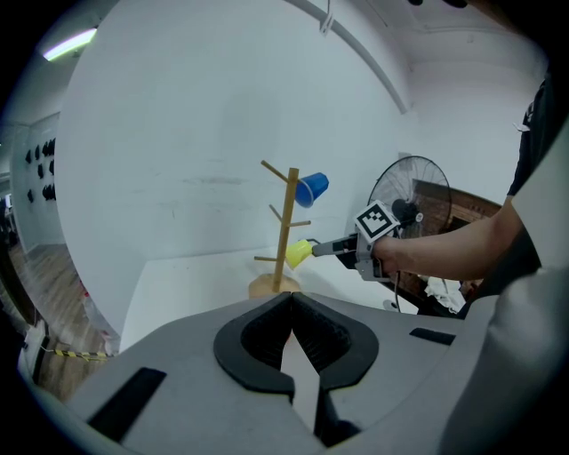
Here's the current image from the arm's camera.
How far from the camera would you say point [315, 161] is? Point [315, 161] sits about 604 millimeters away.
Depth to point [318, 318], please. Maybe 73 millimeters.
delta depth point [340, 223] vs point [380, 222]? Looks like 652 millimeters.
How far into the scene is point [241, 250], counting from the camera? Around 566 millimeters.
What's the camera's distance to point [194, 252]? 459 millimeters or so.
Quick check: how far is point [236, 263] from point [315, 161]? Approximately 578 millimeters.
